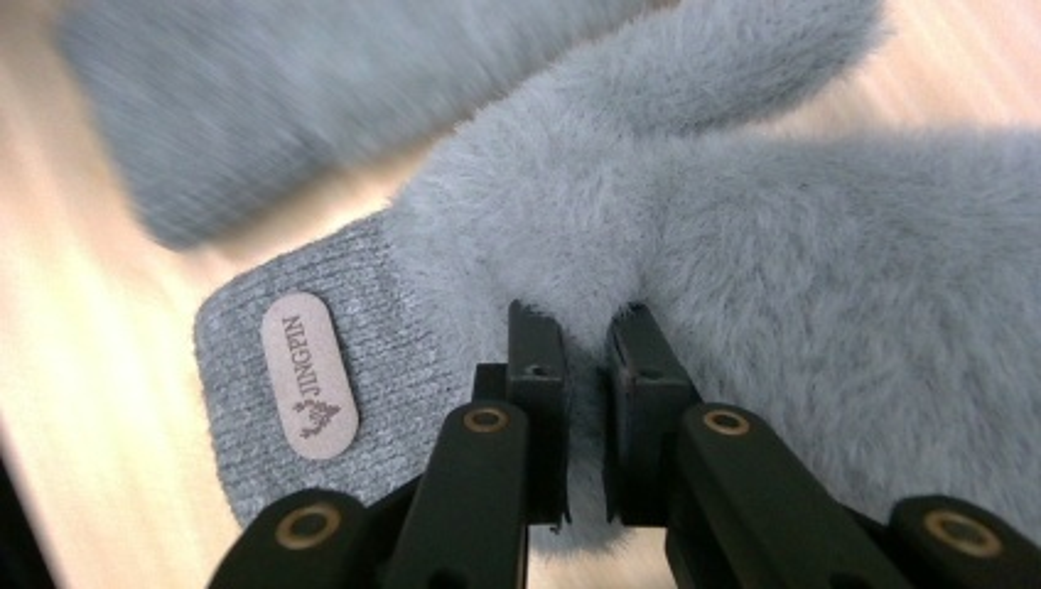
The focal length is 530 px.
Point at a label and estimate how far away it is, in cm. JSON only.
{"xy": [298, 334], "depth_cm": 10.1}
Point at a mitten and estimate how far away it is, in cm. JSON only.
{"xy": [251, 92], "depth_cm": 15.0}
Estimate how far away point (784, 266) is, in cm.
9.8
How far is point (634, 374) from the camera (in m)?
0.075
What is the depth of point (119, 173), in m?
0.151
